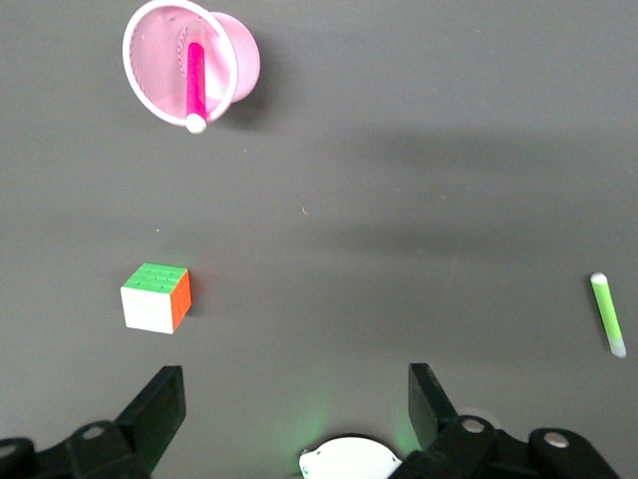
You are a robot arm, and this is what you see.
Q: What depth does the camera see the cube at 156,294 at? Give it in centimetres. No need to be exact. Tell me briefly.
A: 45 cm.
Q: What depth does the camera see the pink marker at 195,67 at? Give it in centimetres. No need to be exact. Tell me briefly.
A: 32 cm.
Q: What depth does the camera see the pink cup at 156,35 at? Give it in centimetres. No need to be exact. Tell me briefly.
A: 31 cm.
Q: how far left-right is the cube at 156,294 relative to the hand
Give it in centimetres. No need to be exact. Tell me briefly.
A: For the cube at 156,294: 18 cm left.
